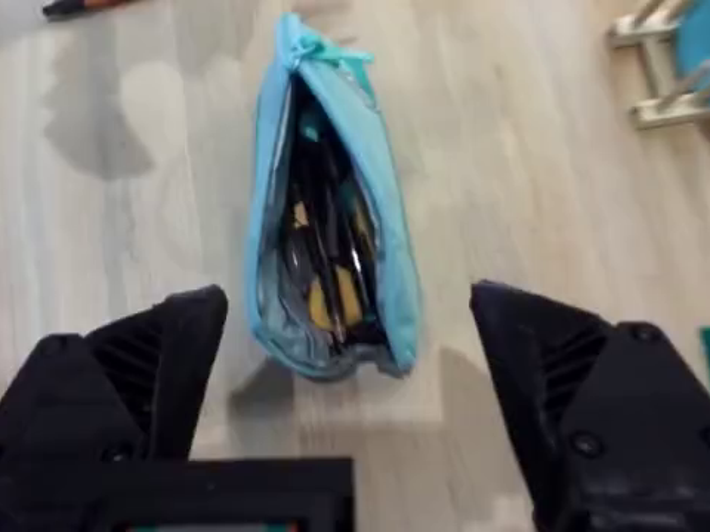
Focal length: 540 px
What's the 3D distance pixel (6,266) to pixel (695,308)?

0.478 m

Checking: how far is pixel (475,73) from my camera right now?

0.407 m

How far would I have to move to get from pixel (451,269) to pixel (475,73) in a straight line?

0.153 m

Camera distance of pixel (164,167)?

0.388 m

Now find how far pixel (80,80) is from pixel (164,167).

0.097 m

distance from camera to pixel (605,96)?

0.405 m

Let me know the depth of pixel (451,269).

0.378 m

